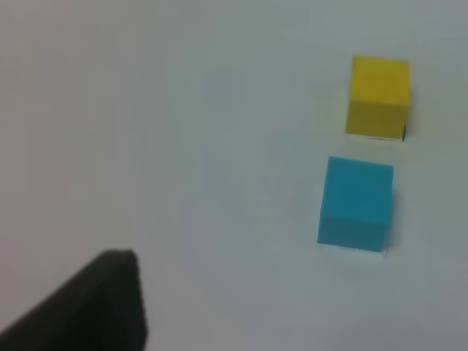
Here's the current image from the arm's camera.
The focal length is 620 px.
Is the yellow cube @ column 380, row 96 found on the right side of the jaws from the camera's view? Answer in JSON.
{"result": true}
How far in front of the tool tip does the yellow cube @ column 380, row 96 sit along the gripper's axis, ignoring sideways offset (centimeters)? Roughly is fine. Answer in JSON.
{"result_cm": 29}
